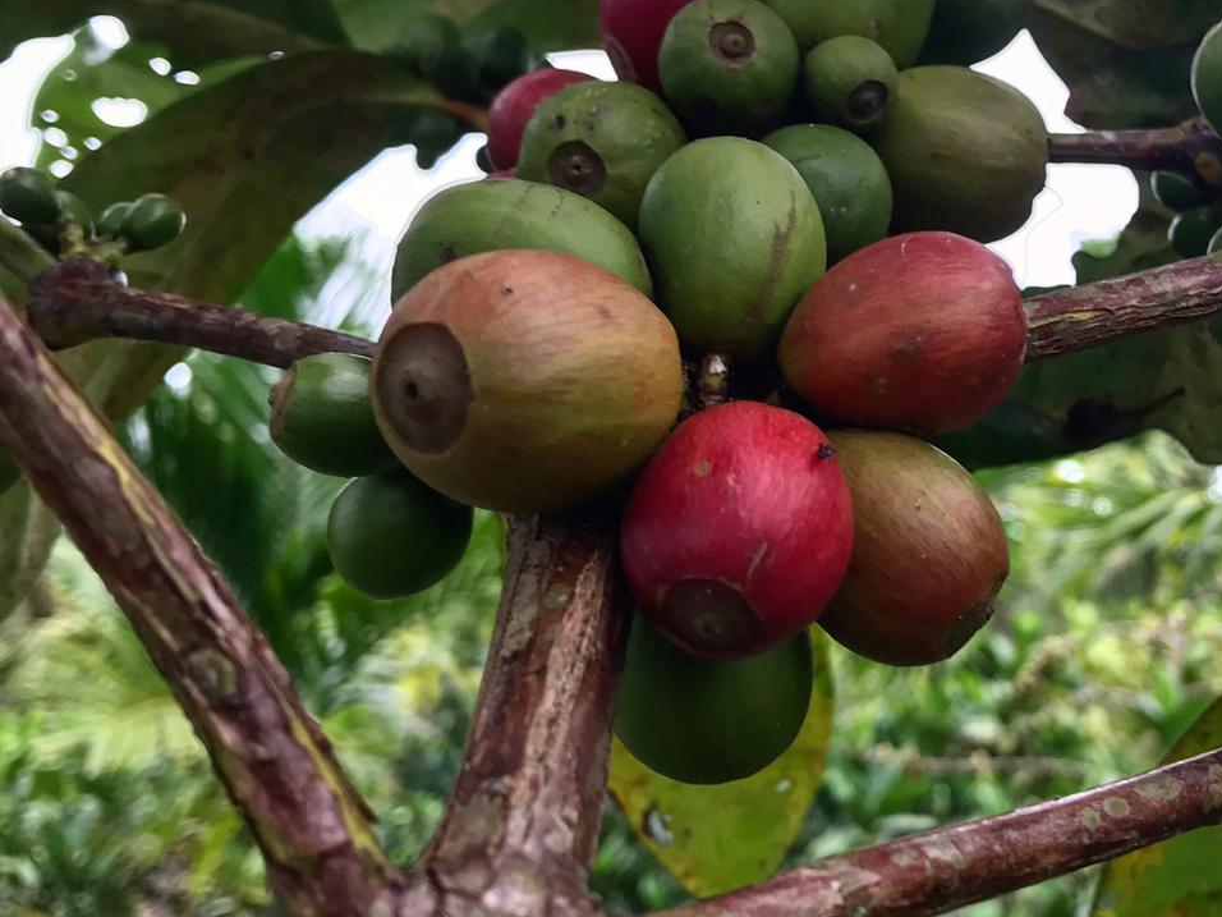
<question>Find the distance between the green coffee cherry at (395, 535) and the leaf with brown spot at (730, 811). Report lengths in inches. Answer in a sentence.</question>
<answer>The real-world distance between the green coffee cherry at (395, 535) and the leaf with brown spot at (730, 811) is approximately 3.1 in.</answer>
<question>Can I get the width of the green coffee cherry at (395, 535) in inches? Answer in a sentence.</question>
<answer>From the image, the width of the green coffee cherry at (395, 535) is estimated at 0.5 in.</answer>
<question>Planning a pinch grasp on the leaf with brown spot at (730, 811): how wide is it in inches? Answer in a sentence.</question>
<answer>The span of the leaf with brown spot at (730, 811) from edge to edge is 1.0 in.</answer>
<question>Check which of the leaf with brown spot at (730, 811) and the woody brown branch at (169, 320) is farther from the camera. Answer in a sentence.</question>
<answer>Checking the leaf with brown spot at (730, 811) against the woody brown branch at (169, 320), the farther from the camera turns out to be the leaf with brown spot.</answer>
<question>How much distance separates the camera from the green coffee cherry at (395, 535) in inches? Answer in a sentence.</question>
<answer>Measured from the camera, the green coffee cherry at (395, 535) is 6.8 in away.</answer>
